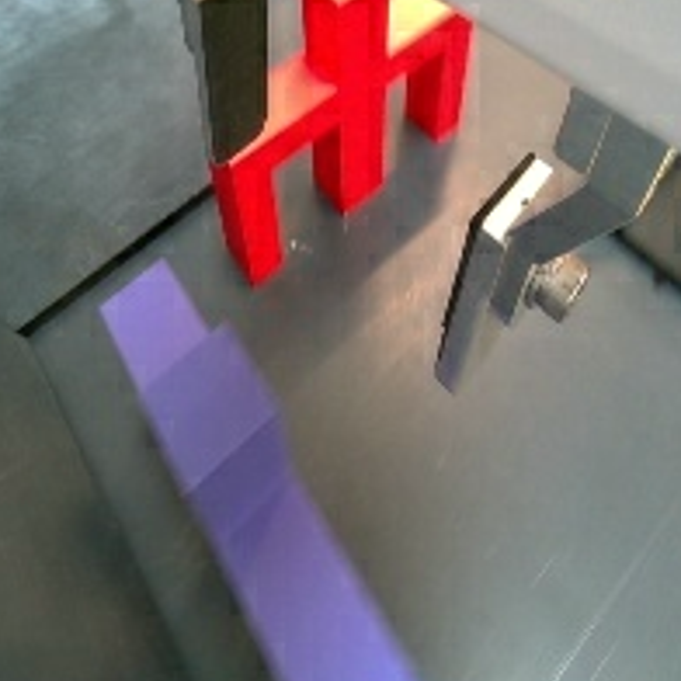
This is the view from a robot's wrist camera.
The spot at pixel 349,401 has a depth from the camera of 26.8 centimetres.
The camera is separated from the spot at pixel 116,651 by 19.7 centimetres.
From the lens, the spot at pixel 491,387 is about 27.0 centimetres away.
